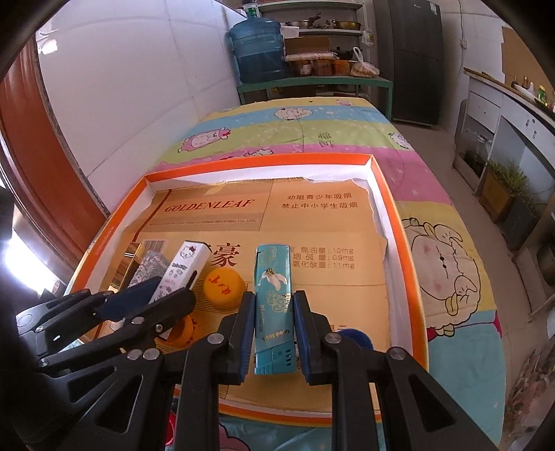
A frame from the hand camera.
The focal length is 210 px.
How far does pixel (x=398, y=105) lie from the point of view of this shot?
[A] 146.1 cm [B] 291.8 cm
[A]
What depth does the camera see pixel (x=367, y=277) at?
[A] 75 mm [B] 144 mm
[B]
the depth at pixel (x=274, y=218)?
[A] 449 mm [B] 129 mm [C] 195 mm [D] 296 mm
[C]
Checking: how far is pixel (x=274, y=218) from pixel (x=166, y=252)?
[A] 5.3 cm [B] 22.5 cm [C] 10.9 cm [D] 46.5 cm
[C]
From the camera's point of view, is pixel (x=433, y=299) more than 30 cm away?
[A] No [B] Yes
[A]
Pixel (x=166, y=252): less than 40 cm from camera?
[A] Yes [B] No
[A]
